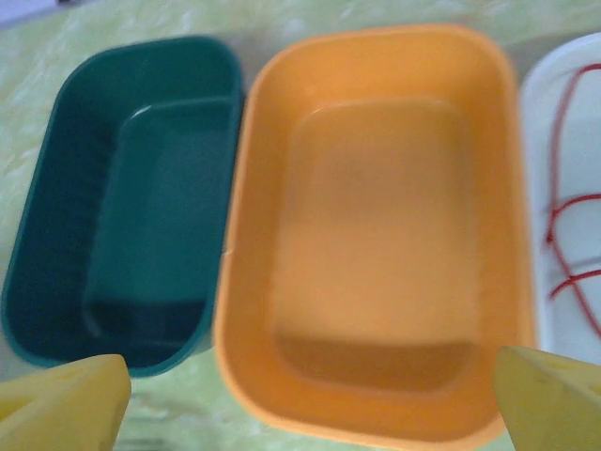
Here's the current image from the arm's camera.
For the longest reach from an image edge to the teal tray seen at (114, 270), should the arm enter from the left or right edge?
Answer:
right
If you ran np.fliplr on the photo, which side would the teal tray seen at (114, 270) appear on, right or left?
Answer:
right
